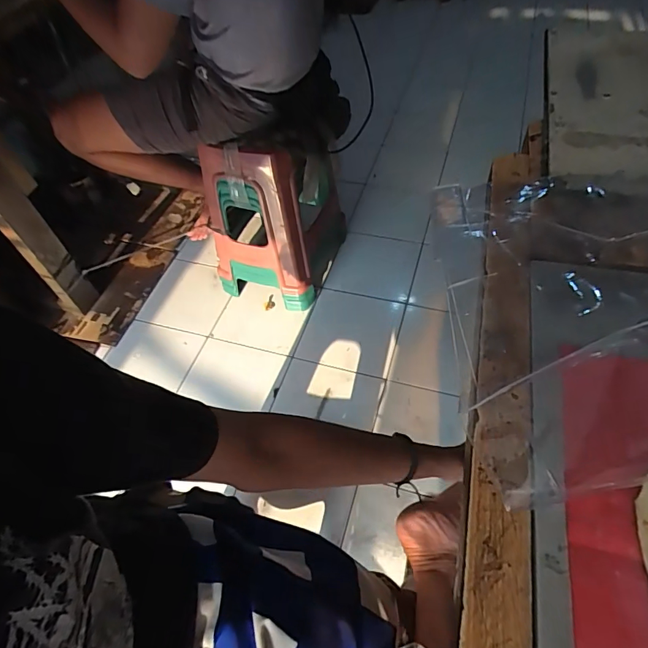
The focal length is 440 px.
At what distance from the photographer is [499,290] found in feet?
1.093

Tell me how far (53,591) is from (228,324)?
1.223 m

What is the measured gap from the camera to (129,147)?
1.099 metres

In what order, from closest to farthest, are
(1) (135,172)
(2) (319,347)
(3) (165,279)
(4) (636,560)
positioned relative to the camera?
(4) (636,560)
(1) (135,172)
(2) (319,347)
(3) (165,279)

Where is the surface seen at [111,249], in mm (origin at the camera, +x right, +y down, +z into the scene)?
(-808, -281, 1662)

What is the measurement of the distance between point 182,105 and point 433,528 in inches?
40.42

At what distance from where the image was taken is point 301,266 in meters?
1.335

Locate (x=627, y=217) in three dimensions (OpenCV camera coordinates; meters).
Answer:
(0.255, -0.089, 0.368)

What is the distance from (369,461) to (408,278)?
109.5cm

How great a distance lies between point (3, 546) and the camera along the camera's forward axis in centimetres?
25.0

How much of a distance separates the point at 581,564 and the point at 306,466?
25.5cm

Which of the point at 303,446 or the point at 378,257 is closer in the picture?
the point at 303,446

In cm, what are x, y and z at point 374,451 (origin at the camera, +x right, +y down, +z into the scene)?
(5.6, 14.1, 48.4)

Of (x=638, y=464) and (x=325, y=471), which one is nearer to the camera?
(x=638, y=464)

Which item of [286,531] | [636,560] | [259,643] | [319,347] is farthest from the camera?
[319,347]

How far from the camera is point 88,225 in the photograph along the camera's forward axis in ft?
5.493

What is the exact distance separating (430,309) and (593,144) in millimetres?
1002

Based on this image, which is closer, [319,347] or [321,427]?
[321,427]

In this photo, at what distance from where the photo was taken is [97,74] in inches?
47.62

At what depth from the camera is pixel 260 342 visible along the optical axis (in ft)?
4.567

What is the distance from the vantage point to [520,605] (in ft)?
0.730

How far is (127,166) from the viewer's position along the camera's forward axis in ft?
3.830

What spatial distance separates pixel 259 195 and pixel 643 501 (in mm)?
1058
